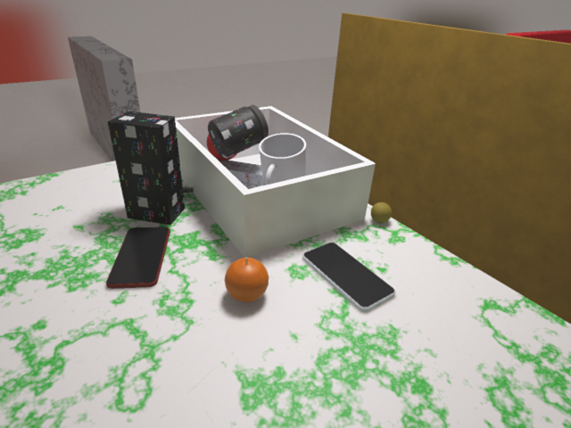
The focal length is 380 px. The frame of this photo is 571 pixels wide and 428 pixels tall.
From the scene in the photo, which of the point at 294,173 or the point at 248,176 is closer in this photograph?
the point at 294,173

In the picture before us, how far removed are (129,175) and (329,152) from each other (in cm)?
38.0

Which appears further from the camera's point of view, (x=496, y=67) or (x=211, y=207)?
(x=496, y=67)

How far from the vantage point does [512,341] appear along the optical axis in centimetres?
50.1

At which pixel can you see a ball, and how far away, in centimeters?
(381, 212), 70.8 centimeters

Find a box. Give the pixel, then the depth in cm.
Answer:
(148, 166), 63.4 cm

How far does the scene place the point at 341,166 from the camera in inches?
29.28

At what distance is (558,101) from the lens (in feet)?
2.43

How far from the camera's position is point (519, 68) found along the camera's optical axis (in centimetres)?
78.0

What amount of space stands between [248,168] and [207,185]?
0.14m

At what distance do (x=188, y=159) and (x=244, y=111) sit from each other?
14.8 centimetres

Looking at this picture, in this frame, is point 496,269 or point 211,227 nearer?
point 211,227

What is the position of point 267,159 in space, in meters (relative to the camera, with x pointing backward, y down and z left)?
(-0.677, -0.098, 0.033)

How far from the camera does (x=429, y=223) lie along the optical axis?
1073 millimetres

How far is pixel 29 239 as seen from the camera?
2.089ft

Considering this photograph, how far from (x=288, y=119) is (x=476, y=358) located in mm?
609

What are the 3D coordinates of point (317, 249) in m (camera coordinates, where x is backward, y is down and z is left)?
(-0.638, 0.060, -0.054)

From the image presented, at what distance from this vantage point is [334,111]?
126.1 cm

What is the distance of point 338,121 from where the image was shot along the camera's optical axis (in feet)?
4.13

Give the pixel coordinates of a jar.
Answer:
[237,130]

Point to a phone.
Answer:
[349, 276]
